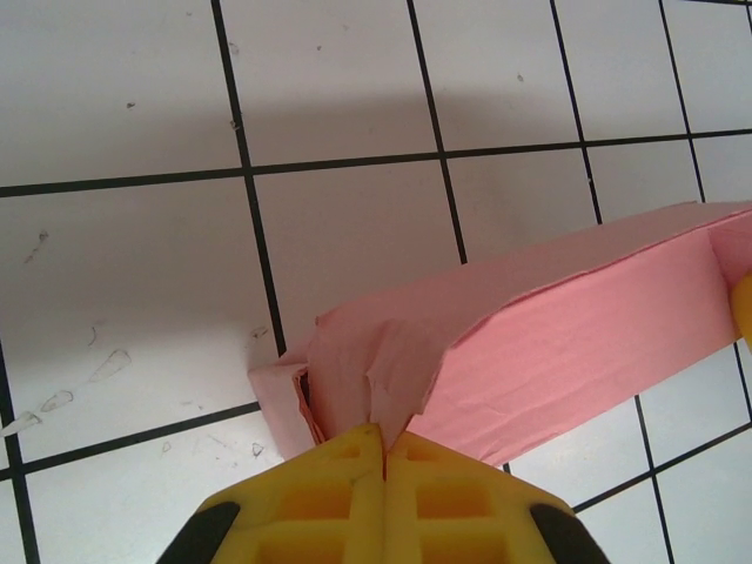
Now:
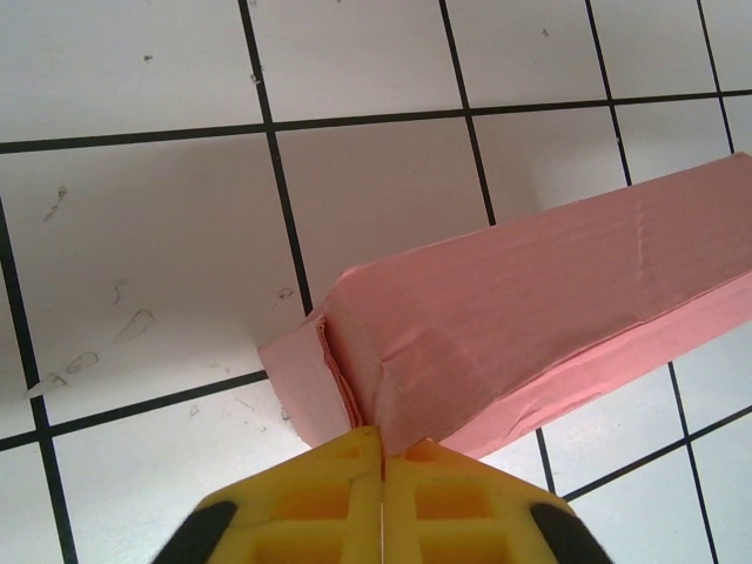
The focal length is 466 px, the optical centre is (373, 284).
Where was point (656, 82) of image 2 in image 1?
[627, 125]
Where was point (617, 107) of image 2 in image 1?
[589, 149]
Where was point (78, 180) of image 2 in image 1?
[58, 223]
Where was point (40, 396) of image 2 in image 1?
[14, 434]
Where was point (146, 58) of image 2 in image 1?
[128, 105]
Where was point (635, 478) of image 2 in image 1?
[600, 511]
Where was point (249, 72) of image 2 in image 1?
[229, 118]
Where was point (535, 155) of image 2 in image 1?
[507, 196]
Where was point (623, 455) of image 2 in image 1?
[588, 488]
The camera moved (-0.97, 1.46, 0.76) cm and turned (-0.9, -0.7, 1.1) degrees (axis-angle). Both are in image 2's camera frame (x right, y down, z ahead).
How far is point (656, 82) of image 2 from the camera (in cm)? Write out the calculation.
In image 1: (627, 125)
Lens distortion: small
With the camera's turn undone = (627, 125) rotated by (0.9, 0.7, -1.1) degrees = (633, 111)
Disparity in y = 111 − 82 = 29 px
Pixels from centre = 111 − 284 = -173 px
Depth = (focal length × move down − pixels from centre × move ahead) / disparity = (466 × 1.46 − (-173) × 0.76) / 29 = (680.36 − (-131.48)) / 29 = 811.84 / 29 = 28.0 cm
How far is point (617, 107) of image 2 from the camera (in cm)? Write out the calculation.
In image 1: (589, 149)
Lens distortion: small
With the camera's turn undone = (589, 149) rotated by (0.9, 0.7, -1.1) degrees = (594, 136)
Disparity in y = 136 − 107 = 29 px
Pixels from centre = 136 − 284 = -148 px
Depth = (focal length × move down − pixels from centre × move ahead) / disparity = (466 × 1.46 − (-148) × 0.76) / 29 = (680.36 − (-112.48)) / 29 = 792.84 / 29 = 27.3 cm
